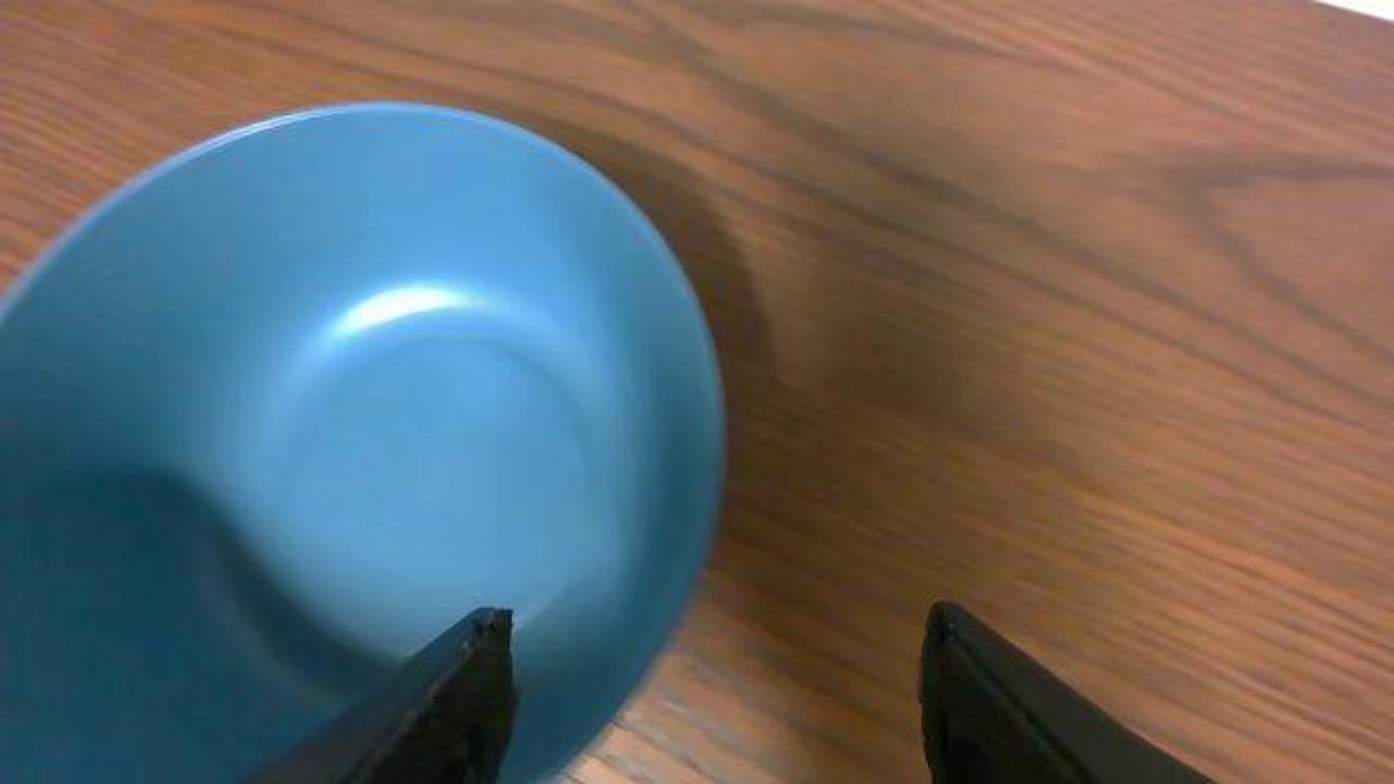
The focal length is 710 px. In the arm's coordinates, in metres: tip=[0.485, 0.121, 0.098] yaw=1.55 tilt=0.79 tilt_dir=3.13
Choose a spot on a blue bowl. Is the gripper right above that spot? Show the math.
Blue bowl: at (327, 436)
Where the gripper would land: (700, 640)
Gap right in the picture ≈ -0.115 m
Gap up in the picture ≈ 0.058 m
Picture right, in the arm's axes = (cos(yaw), sin(yaw)) = (cos(1.55), sin(1.55)) = (0.021, 1.000)
Picture up, in the arm's axes = (-sin(yaw), cos(yaw)) = (-1.000, 0.021)
Move = gap right × picture right + gap up × picture up = -0.115 × (0.021, 1.000) + 0.058 × (-1.000, 0.021) = (-0.060, -0.114) m
New position = tip + move = (0.485, 0.121) + (-0.060, -0.114) = (0.425, 0.007) m
Length of the move = √((-0.060)² + (-0.114)²) = 0.129 m
Lined up (within 0.02 m)? 0.129 ≥ 0.02, so no
